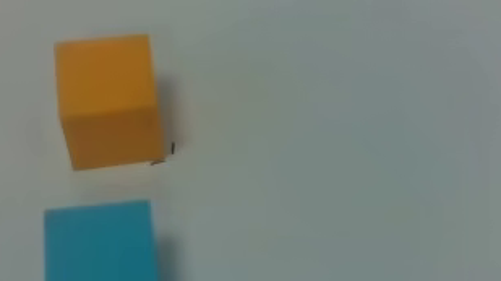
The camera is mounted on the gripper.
Is a small rightward camera yaw a good way to centre the orange matte cube at (109, 114)?
Answer: no
Suppose the robot wants the blue cube at (102, 262) to leave its view as fast as possible. Should it rotate the camera left or right?
Answer: right
Which side of the photo, top or bottom, should a crop start from so that the blue cube at (102, 262) disappears before the orange matte cube at (109, 114)?
Answer: bottom
If you ran np.flipud on the photo, which side would the orange matte cube at (109, 114) appear on, right or left?
Answer: left
